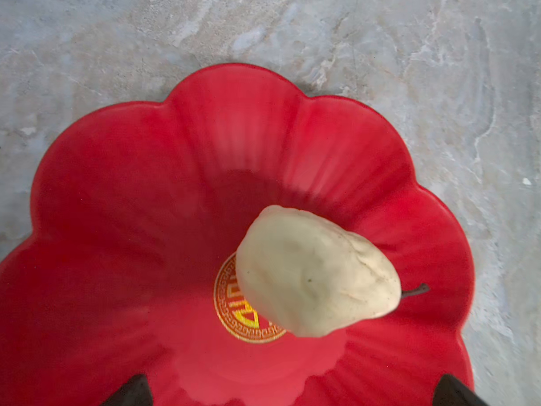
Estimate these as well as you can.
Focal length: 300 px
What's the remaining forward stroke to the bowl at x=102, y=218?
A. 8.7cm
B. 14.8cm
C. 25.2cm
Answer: A
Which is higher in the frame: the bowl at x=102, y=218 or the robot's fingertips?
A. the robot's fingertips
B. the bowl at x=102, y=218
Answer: B
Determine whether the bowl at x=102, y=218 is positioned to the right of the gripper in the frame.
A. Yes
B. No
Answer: B
